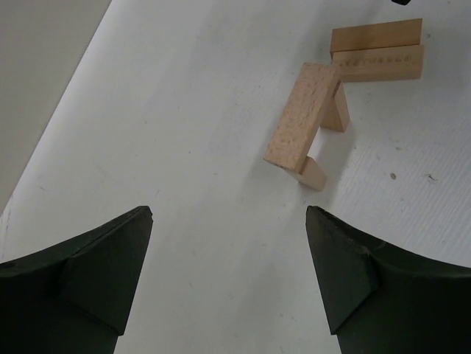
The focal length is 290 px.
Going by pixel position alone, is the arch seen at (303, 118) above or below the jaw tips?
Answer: The arch seen at (303, 118) appears above the jaw tips in the picture.
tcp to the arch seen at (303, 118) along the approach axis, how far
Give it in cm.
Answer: About 7.3 cm along the axis.
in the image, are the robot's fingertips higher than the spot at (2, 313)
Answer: Yes.
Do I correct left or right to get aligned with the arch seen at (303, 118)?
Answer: Right!
